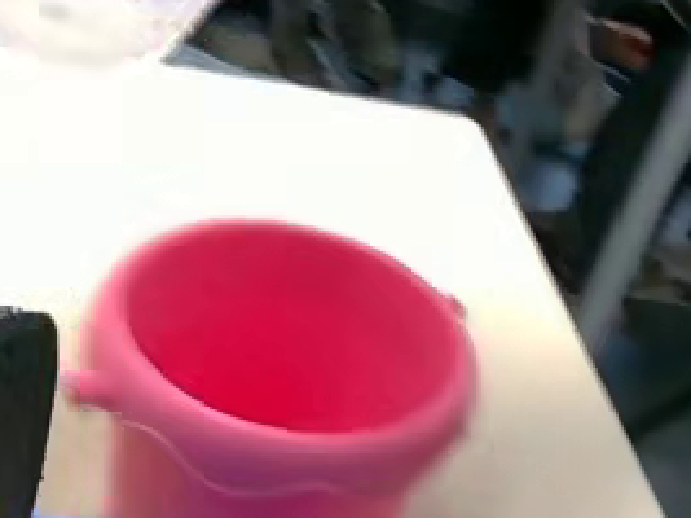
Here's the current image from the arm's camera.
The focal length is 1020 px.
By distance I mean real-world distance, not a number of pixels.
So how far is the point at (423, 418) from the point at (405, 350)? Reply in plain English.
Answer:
Straight-line distance, the point at (423, 418) to the point at (405, 350): 5.9 cm.
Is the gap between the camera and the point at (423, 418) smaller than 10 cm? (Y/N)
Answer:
N
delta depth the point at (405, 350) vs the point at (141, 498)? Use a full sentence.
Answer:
The difference in camera distance, the point at (405, 350) minus the point at (141, 498), is 5.5 cm.
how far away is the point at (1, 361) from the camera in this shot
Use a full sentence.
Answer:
The distance between the lens and the point at (1, 361) is 8.2 cm.
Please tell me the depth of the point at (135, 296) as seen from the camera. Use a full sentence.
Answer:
Looking through the camera, the point at (135, 296) is about 30.6 cm away.
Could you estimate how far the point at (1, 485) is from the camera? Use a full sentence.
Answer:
The camera sees the point at (1, 485) at a depth of 8.2 cm.
